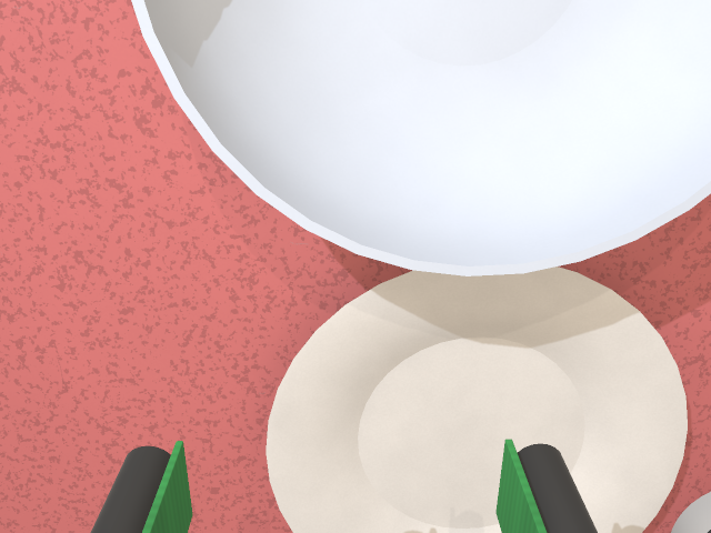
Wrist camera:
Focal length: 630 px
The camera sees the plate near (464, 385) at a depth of 0.241 meters.
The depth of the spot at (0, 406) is 0.245 meters.
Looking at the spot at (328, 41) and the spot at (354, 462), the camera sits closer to the spot at (328, 41).
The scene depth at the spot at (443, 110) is 0.203 meters.
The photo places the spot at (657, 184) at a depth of 0.181 meters.
